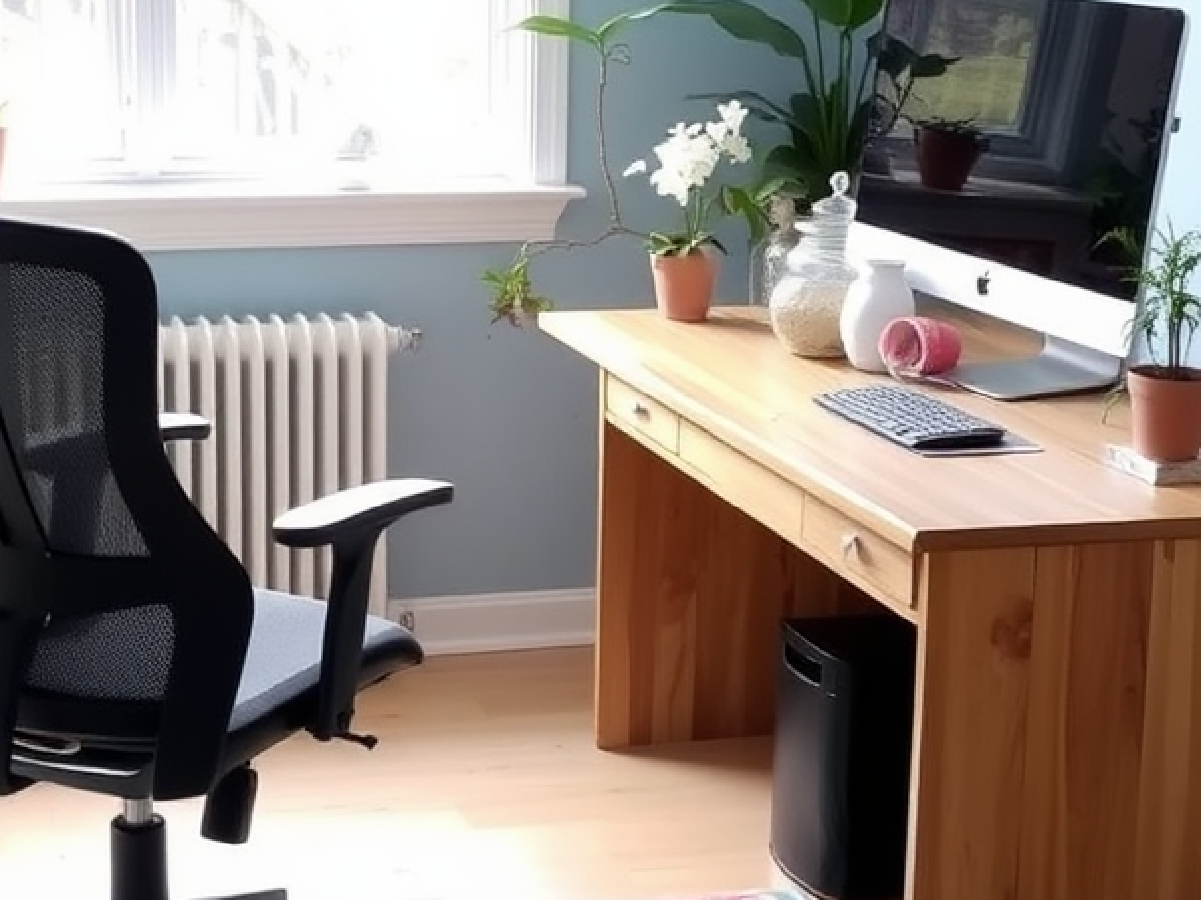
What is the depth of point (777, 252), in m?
4.094
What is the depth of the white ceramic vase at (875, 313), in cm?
359.0
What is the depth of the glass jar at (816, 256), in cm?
371.5
